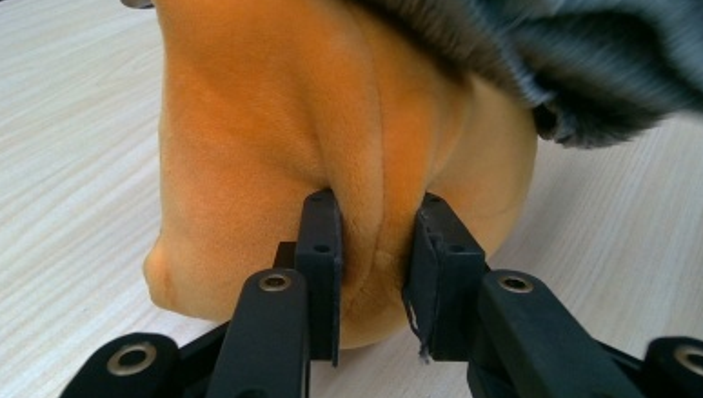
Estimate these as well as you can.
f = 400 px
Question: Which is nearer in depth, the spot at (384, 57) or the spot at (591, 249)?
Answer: the spot at (384, 57)

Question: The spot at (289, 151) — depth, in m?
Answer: ~0.094 meters

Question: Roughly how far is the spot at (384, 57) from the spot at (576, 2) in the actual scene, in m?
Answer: ~0.040 meters

